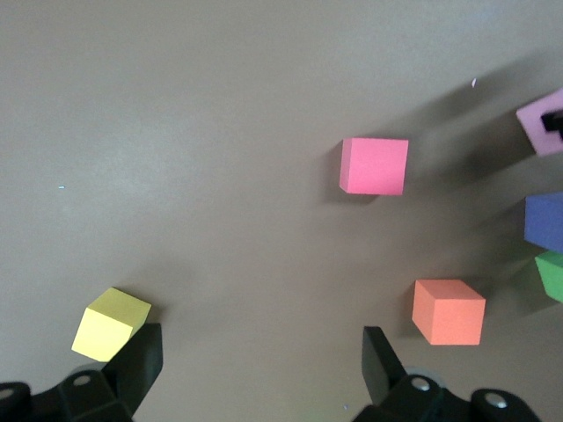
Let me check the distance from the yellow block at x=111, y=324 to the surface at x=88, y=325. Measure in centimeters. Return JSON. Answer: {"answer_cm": 2.8}
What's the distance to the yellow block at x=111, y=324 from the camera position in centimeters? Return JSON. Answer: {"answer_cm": 40.8}
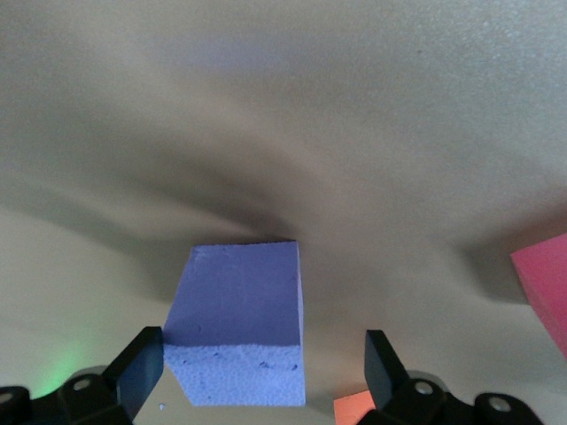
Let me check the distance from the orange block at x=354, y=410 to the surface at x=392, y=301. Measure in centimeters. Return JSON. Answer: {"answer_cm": 14.1}
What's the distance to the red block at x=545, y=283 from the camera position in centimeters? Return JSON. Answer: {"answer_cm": 17.2}
